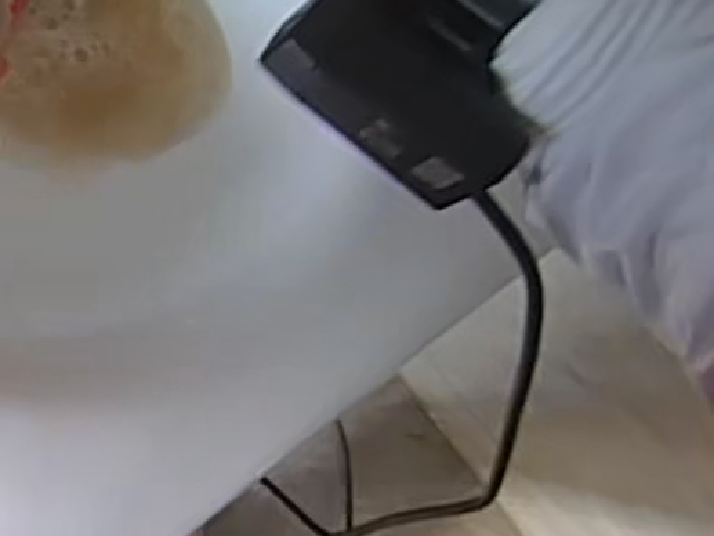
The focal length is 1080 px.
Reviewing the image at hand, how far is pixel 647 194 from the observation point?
1.019ft

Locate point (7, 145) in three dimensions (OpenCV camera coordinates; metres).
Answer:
(-0.199, -0.069, 0.590)

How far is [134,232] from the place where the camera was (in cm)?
55.8

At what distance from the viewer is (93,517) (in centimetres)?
46.2

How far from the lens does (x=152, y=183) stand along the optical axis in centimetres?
59.8

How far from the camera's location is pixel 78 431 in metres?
0.468

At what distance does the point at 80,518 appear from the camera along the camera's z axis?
1.513 feet

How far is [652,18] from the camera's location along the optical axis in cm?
29.6

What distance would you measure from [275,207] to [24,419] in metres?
0.160

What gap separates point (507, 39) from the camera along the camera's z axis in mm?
306

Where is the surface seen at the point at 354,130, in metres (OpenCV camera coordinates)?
(-0.002, -0.038, 0.301)

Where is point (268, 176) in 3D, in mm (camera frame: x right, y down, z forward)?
(-46, -46, 543)

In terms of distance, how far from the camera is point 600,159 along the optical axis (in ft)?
1.023
